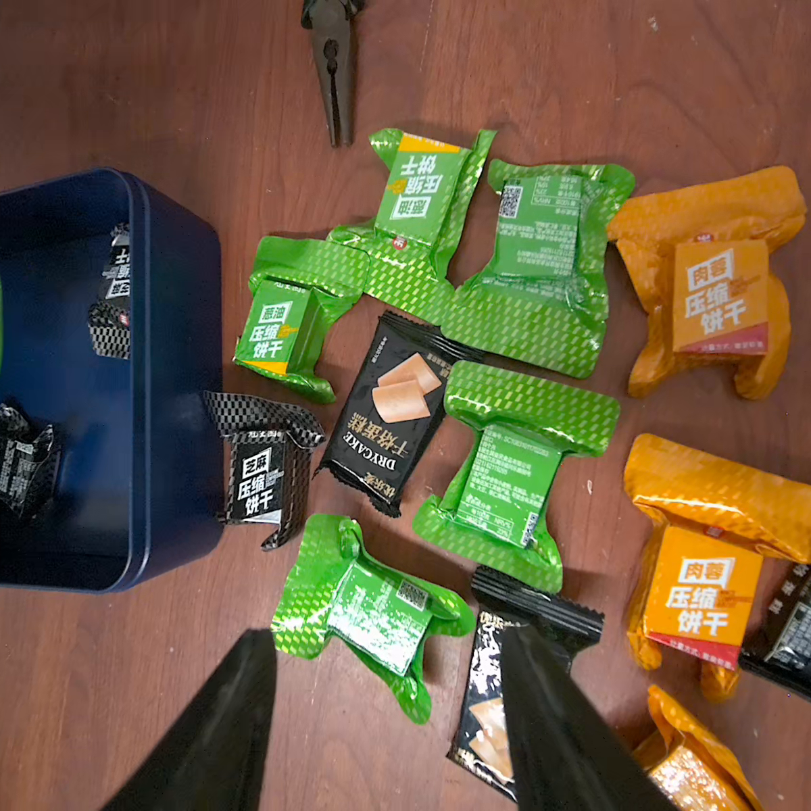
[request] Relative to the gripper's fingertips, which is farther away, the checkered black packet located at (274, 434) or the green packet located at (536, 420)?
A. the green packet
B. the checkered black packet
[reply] B
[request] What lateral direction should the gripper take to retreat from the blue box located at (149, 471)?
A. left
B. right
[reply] B
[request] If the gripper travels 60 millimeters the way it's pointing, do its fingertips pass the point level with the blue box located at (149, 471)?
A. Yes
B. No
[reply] B
